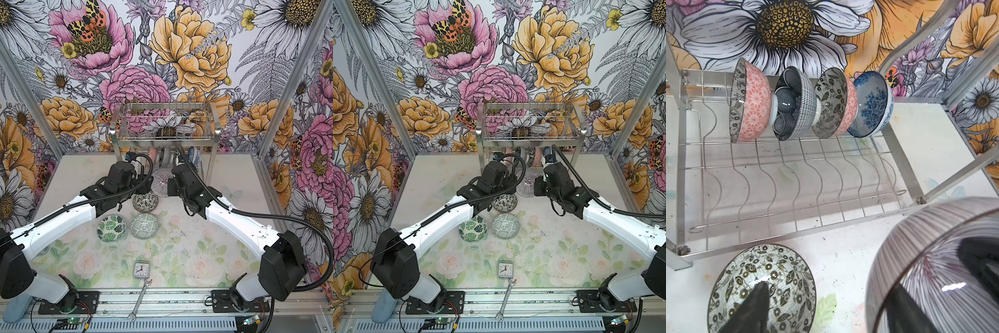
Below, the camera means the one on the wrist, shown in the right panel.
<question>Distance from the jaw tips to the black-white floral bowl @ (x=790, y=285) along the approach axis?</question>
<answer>Roughly 13.0 cm.</answer>
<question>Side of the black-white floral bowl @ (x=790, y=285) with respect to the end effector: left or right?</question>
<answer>Hmm, left.</answer>
